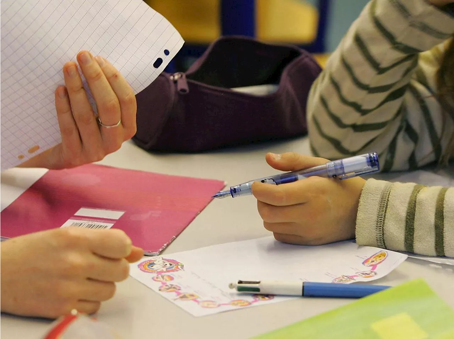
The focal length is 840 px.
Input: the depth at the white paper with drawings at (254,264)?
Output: Approx. 0.678 m
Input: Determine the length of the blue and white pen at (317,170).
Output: Approx. 0.147 m
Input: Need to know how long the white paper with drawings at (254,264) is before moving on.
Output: Approx. 0.219 m
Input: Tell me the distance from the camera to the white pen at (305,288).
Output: Approx. 0.633 m
